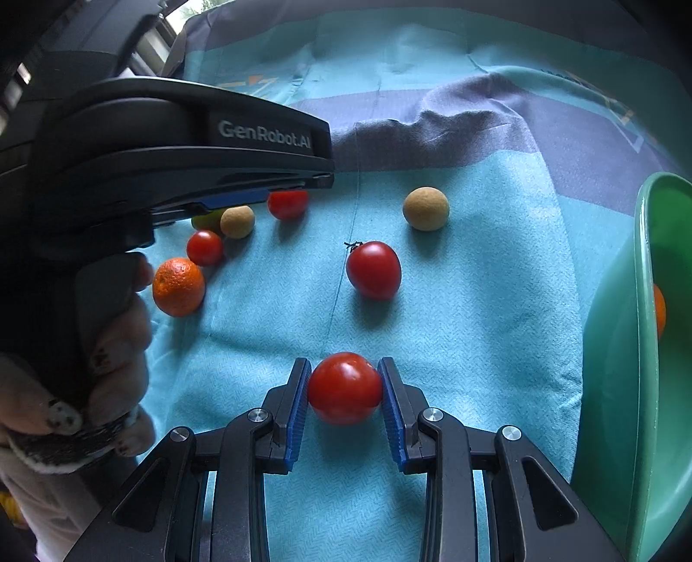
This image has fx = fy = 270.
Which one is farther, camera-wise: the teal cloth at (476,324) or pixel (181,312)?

pixel (181,312)

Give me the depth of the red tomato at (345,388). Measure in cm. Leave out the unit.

9.6

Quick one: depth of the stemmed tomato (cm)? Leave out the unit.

12.7

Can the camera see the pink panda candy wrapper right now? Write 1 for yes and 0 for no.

0

